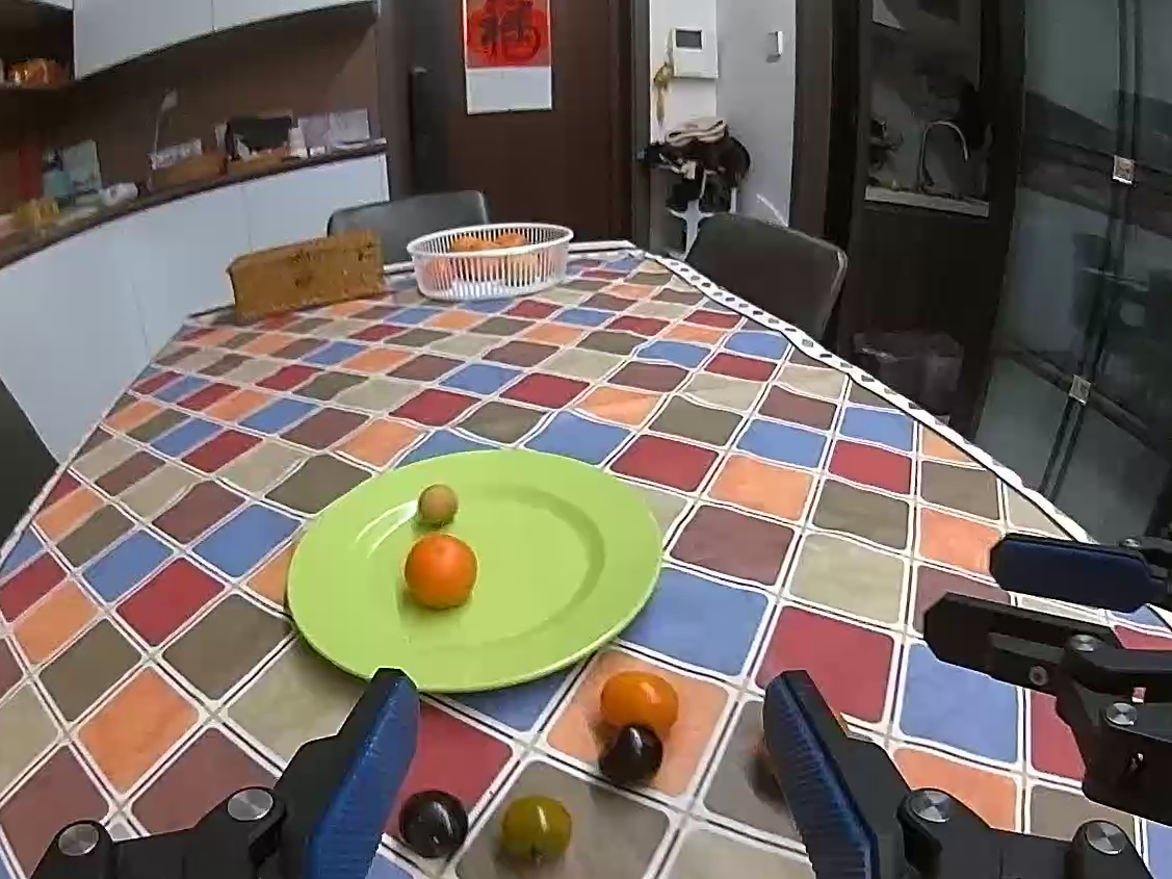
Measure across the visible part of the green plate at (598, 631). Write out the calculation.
Physical span ~ 21.6 cm
Edge pixels: (286, 591), (663, 551)
Span in the image = sqrt((663 - 286)**2 + (591 - 551)**2) = 379 px
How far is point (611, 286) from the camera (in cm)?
91.8
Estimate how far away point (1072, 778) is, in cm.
22.9
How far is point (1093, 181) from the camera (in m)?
0.877
